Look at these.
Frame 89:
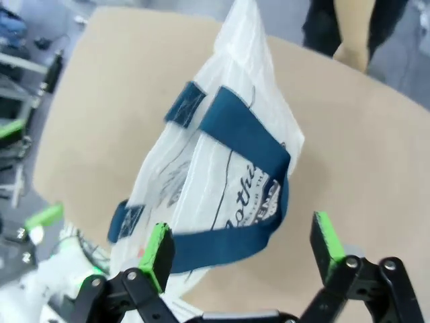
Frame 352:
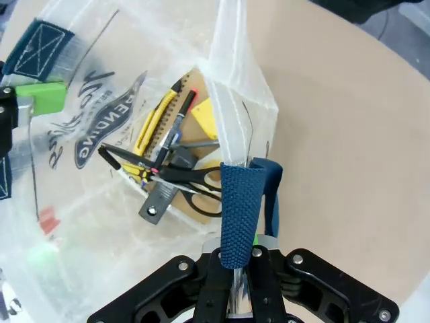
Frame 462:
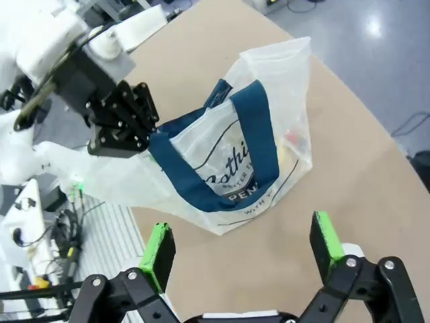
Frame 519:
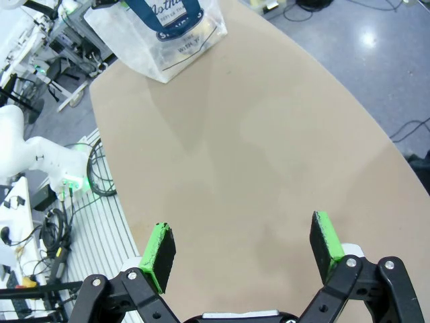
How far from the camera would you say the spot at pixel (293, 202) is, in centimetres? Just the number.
39
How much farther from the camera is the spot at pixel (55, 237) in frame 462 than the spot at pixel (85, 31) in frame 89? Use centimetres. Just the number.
15
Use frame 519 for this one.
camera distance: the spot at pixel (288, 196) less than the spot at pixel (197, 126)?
yes
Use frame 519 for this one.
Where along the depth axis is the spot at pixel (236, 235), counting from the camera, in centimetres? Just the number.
41
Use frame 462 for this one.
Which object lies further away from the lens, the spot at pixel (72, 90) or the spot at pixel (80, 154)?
spot at pixel (80, 154)
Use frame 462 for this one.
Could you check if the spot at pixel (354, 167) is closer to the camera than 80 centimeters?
yes
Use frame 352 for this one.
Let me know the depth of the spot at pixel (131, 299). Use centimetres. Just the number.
8
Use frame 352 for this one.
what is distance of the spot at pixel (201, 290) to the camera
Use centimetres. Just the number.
8
